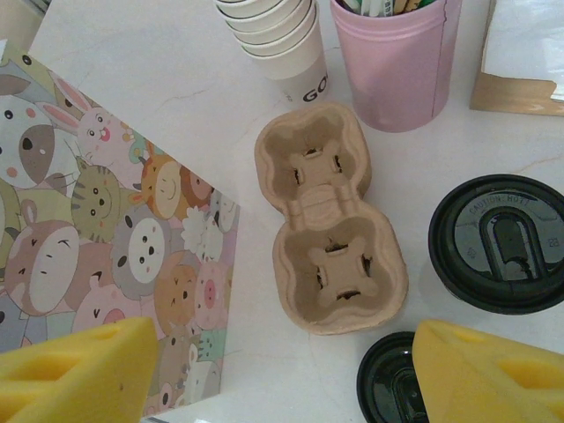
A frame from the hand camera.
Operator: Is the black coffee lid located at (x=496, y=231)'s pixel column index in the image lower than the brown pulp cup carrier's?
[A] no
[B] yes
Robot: [A] no
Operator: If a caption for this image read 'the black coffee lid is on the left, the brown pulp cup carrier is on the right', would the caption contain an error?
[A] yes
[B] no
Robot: [A] yes
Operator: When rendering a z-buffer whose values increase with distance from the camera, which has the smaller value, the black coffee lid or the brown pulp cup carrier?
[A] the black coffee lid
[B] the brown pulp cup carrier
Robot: [A] the black coffee lid
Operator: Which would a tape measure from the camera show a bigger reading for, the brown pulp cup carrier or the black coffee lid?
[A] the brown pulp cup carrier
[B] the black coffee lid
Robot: [A] the brown pulp cup carrier
